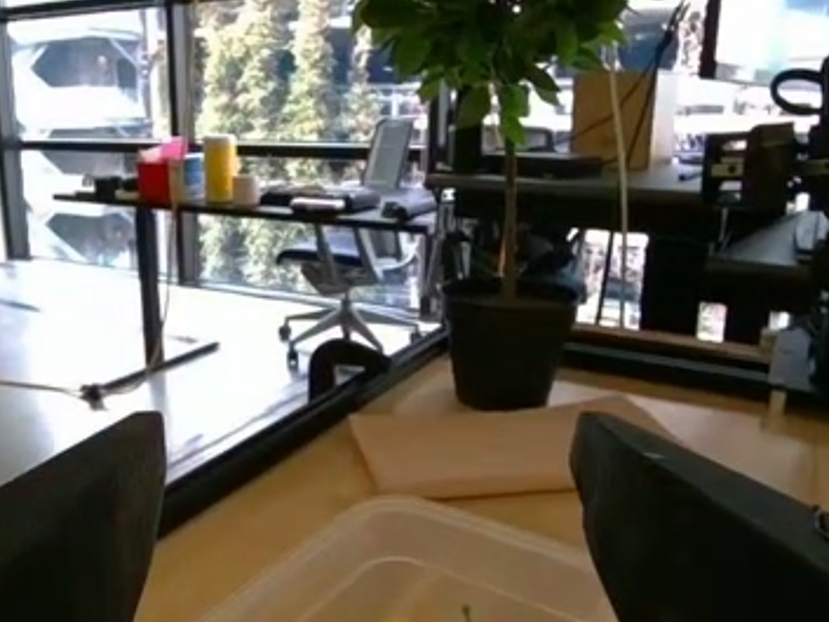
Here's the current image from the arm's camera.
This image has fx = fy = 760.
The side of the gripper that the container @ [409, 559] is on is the right.
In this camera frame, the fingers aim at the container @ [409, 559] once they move down.
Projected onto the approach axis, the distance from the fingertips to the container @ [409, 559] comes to 18 cm.
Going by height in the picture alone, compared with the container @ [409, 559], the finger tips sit higher.
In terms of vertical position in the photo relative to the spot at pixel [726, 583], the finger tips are further up.
